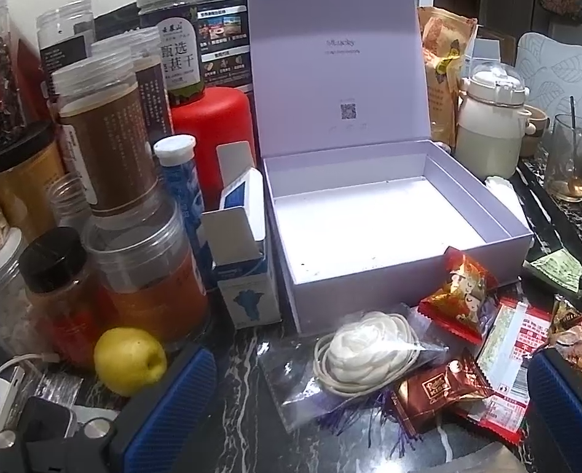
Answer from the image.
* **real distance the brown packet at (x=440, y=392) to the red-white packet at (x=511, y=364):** 68 mm.
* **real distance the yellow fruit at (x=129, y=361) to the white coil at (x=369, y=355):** 171 mm.
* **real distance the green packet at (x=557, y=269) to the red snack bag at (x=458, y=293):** 155 mm.
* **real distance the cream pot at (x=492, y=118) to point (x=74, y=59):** 471 mm.
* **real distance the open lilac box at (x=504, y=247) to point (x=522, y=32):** 3309 mm.
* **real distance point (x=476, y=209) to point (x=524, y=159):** 260 mm.
